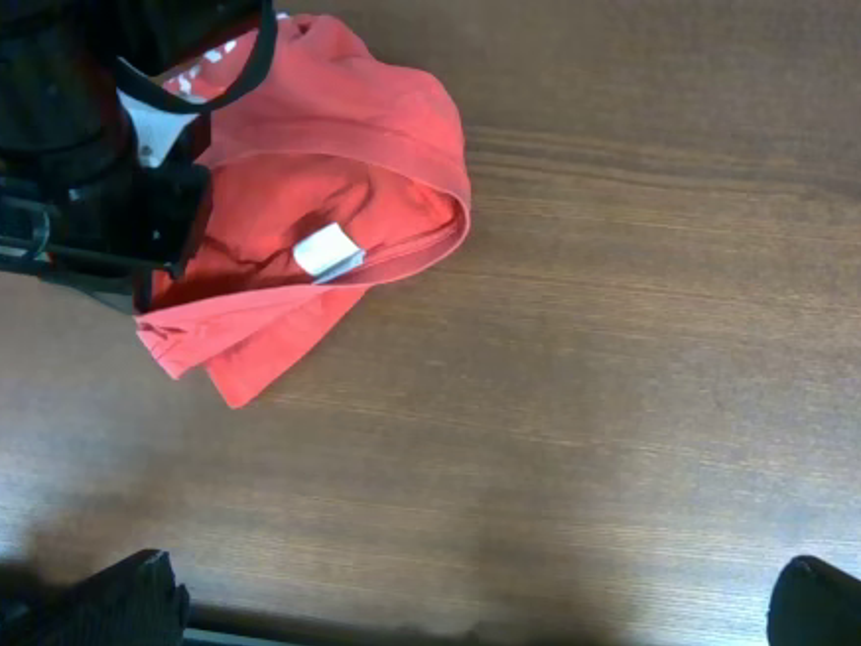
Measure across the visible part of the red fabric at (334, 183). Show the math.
Physical size ≈ 23.4 cm
Endpoints: (214, 385), (403, 68)
Apparent size = √((403 − 214)² + (385 − 68)²) = 369 px
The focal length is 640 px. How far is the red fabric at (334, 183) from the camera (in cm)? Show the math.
Depth = focal length × physical size ÷ apparent size = 640 × 23.4 ÷ 369 = 40.6 cm
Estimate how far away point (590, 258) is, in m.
0.43
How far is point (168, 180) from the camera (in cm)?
31.7
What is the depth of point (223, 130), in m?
0.39
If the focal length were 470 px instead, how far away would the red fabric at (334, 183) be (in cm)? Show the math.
Depth = focal length × physical size ÷ apparent size = 470 × 23.4 ÷ 369 = 29.8 cm
